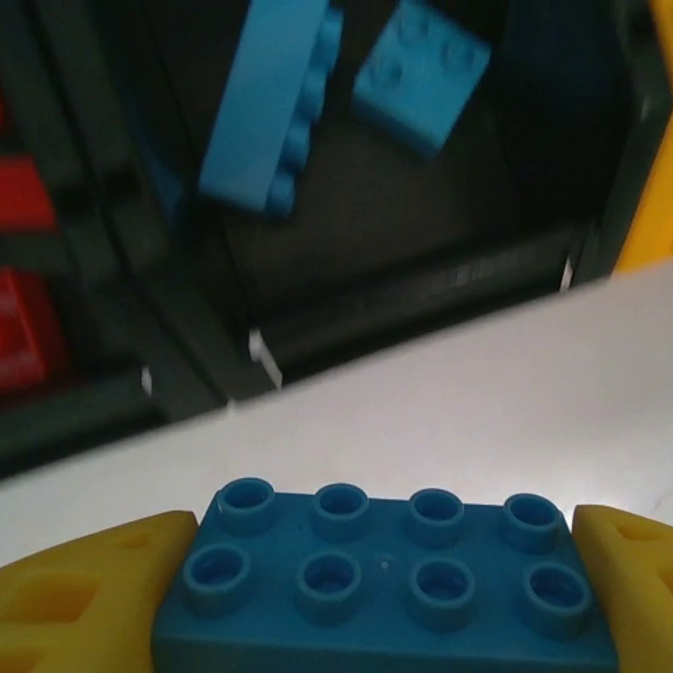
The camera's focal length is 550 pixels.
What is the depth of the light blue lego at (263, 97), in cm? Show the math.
Actual span ≈ 2.9 cm
Opposite edges: (225, 86), (319, 114)
Apparent span = √((319 - 225)² + (114 - 86)²) = 98 px
Distance = focal length × actual span / apparent span = 550 × 2.9 / 98 = 16.3 cm
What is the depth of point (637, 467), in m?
0.21
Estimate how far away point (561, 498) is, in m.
0.20
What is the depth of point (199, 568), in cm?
7.8
